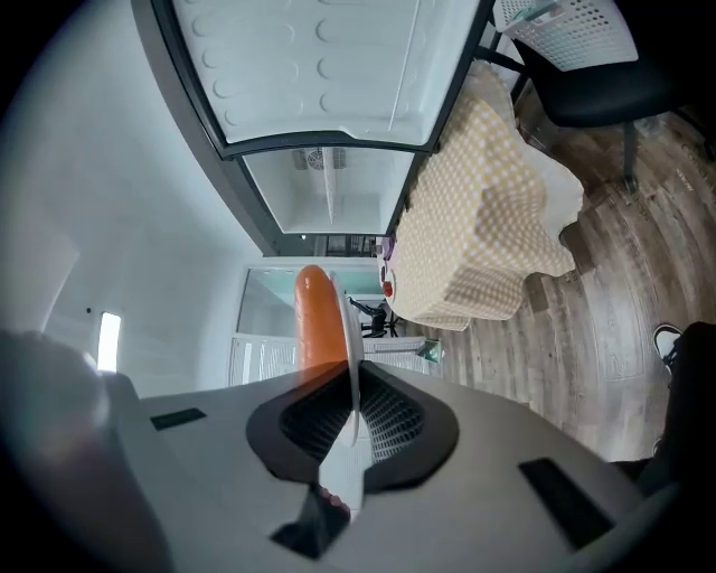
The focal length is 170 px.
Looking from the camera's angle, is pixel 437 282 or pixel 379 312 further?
pixel 379 312

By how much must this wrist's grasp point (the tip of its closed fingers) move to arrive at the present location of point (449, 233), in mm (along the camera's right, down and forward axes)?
(178, -148, 189)

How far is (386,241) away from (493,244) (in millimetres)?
511

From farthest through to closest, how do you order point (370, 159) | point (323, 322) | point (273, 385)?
point (370, 159) > point (323, 322) > point (273, 385)

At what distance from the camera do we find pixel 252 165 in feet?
1.060

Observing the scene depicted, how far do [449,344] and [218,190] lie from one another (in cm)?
249.2

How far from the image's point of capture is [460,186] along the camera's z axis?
0.244m

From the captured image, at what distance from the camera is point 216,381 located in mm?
1472

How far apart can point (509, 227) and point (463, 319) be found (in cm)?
37.2

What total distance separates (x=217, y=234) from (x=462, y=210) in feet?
7.916

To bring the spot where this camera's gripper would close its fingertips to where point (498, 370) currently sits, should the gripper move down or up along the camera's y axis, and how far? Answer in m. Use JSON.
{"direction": "down", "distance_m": 0.497}

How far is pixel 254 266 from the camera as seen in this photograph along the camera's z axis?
6.673ft

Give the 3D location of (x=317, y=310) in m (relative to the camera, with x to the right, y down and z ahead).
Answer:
(-0.028, 0.018, 0.107)

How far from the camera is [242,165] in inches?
12.00

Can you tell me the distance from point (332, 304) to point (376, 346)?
1.807 meters

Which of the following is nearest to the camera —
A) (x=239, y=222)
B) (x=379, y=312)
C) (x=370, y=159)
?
(x=370, y=159)

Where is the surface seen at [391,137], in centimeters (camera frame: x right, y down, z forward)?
(5.1, -23.8, 22.3)

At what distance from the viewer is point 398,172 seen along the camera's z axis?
0.422 meters

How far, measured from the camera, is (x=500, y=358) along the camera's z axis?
81.0 centimetres

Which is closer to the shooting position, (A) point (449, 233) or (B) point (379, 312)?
(A) point (449, 233)

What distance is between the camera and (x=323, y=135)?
0.769 feet

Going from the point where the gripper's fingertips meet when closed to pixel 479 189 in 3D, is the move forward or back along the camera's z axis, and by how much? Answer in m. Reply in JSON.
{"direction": "forward", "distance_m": 0.098}

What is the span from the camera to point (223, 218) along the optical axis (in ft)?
4.634

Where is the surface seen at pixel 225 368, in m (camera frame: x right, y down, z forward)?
(-1.559, 0.994, 1.531)

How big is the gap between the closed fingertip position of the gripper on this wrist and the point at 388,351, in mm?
1822

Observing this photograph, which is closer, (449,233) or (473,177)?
(473,177)

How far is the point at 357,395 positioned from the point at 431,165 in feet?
1.452
